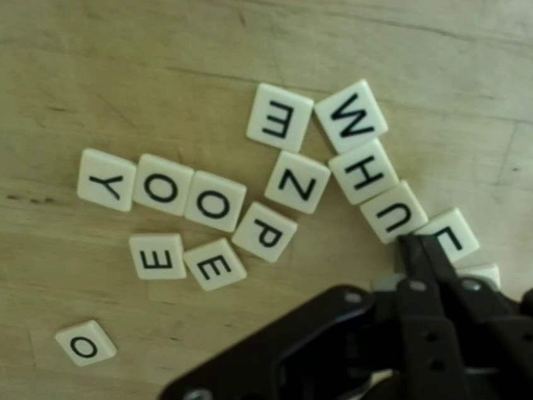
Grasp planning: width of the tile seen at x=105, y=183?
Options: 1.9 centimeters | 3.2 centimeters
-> 1.9 centimeters
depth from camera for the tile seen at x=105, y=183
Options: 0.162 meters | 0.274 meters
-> 0.162 meters
